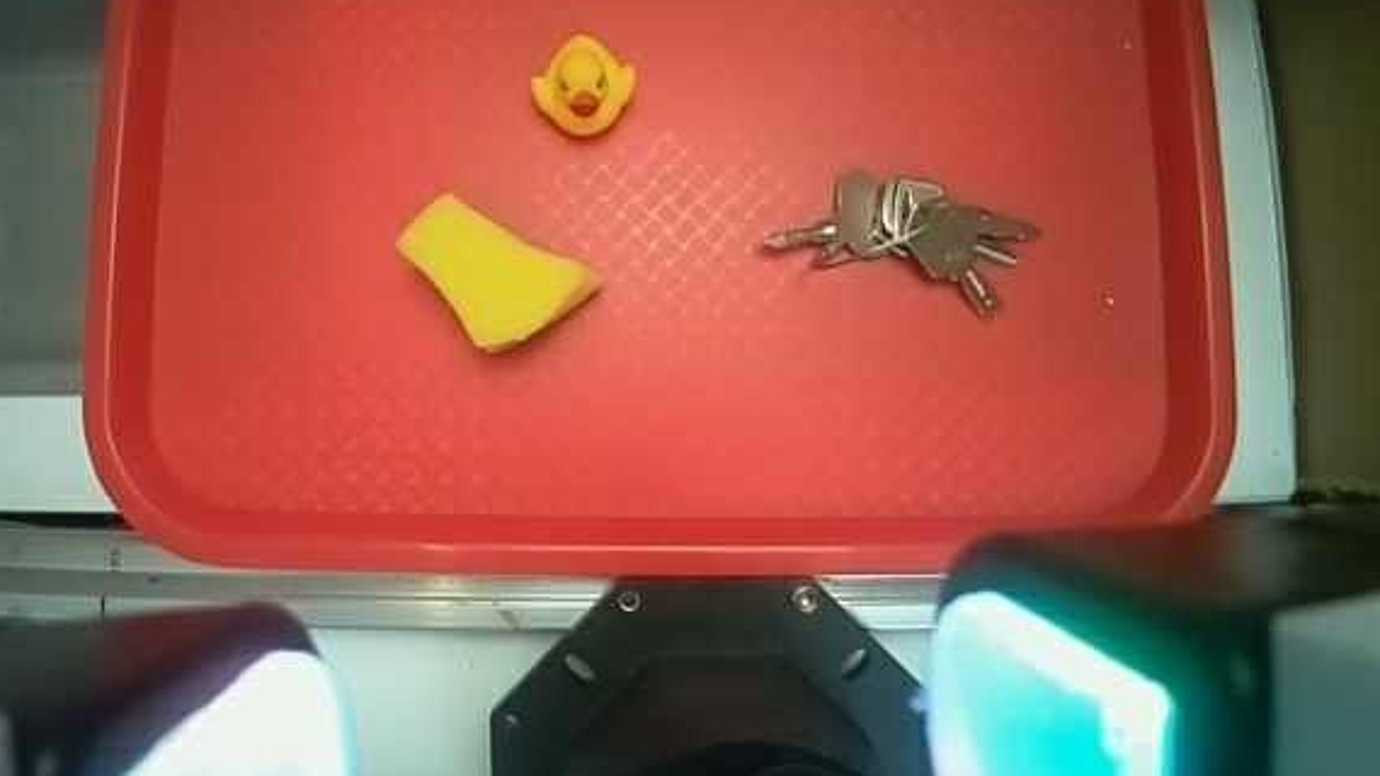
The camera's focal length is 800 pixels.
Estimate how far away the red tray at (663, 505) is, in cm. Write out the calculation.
Real size: about 40.7 cm
Edges: (98, 175), (1218, 175)
Apparent size = 1218 - 98 = 1120 px
Distance from the camera = focal length * real size / apparent size = 800 * 40.7 / 1120 = 29.1 cm
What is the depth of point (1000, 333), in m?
0.288
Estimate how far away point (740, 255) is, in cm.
28.6
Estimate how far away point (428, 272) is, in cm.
26.6
